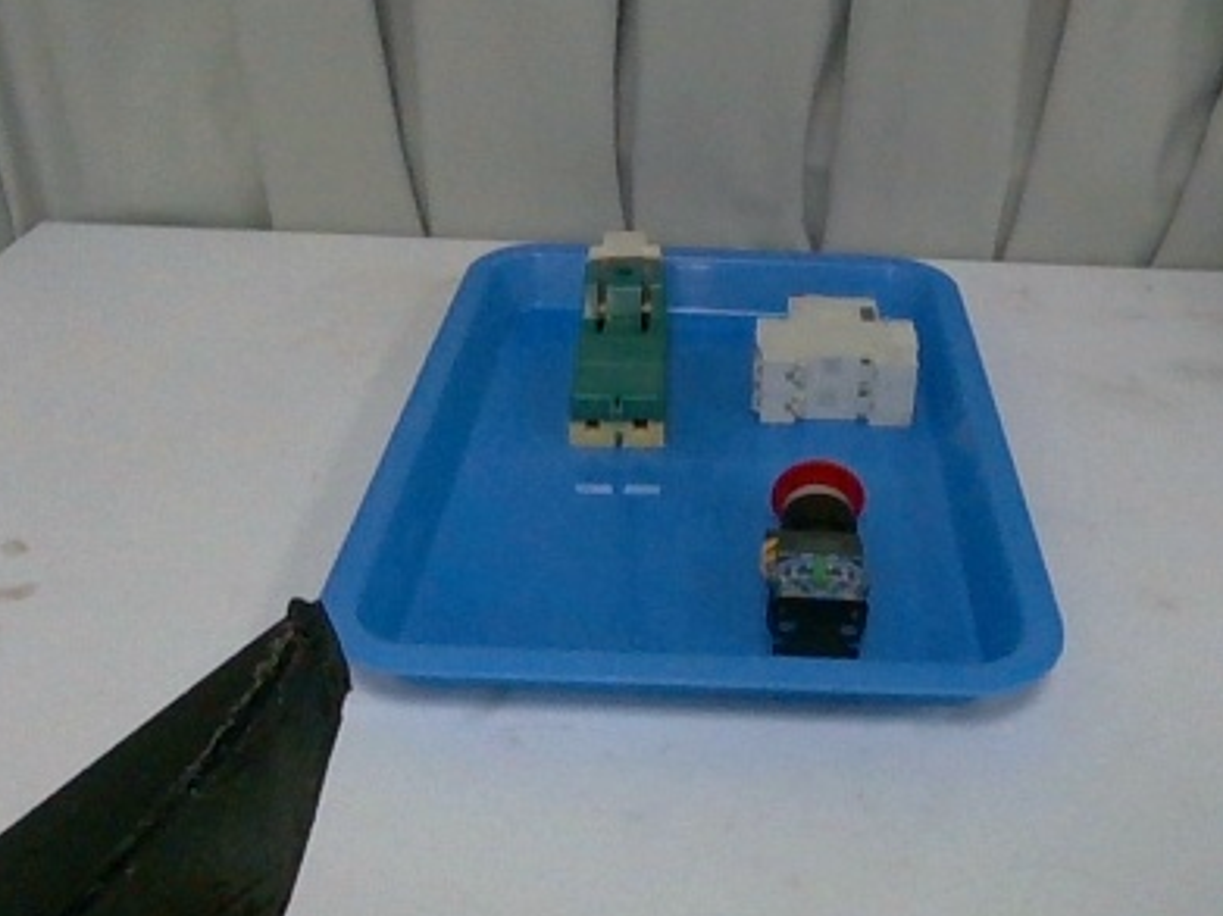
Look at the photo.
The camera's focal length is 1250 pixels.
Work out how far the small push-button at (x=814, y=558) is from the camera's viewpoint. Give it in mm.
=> 461mm.
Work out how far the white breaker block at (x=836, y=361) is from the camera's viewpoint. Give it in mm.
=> 589mm.
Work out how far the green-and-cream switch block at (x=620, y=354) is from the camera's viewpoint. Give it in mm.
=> 599mm.
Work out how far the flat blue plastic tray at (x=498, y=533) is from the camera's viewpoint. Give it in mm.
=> 530mm.
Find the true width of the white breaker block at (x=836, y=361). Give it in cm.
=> 7.7cm.
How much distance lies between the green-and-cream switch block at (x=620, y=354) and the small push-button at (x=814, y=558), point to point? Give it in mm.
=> 177mm.
